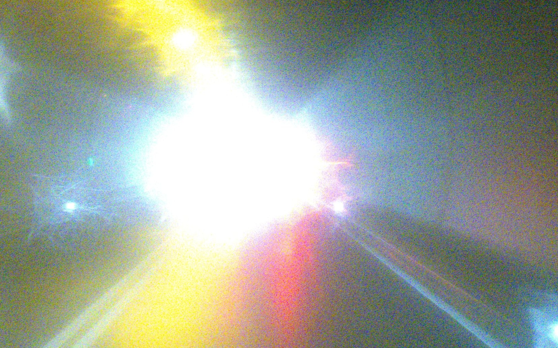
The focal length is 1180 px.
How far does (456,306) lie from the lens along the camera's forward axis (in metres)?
11.8

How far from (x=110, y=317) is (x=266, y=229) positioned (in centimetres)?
1562

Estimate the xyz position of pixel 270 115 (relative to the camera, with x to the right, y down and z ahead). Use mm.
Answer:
(-194, -1335, 26801)

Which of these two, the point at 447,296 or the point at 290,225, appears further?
the point at 290,225

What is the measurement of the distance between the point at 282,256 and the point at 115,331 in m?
16.4

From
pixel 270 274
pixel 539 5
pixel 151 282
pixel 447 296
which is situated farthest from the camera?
pixel 270 274

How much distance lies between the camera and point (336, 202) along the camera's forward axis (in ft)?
87.7

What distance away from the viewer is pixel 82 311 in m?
10.4

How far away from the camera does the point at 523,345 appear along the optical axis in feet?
30.7

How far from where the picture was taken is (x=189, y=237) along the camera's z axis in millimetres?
21867

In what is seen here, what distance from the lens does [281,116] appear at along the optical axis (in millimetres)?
26766

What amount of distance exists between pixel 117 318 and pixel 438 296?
12.1 ft

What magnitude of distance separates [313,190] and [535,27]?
11.6 metres

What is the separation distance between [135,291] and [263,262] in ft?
45.5

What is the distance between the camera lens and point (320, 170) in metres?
26.7

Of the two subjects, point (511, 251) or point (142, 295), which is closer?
point (142, 295)

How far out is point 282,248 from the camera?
2669 centimetres

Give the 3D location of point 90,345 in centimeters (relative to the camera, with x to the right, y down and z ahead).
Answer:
(-153, 139, 954)

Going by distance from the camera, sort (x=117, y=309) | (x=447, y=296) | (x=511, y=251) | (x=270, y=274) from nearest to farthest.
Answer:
(x=117, y=309) < (x=447, y=296) < (x=511, y=251) < (x=270, y=274)

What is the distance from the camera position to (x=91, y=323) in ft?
34.6

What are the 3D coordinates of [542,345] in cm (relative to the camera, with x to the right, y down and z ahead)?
(210, 136, 942)

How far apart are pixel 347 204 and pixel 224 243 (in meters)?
2.94

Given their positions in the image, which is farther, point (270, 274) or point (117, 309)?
point (270, 274)
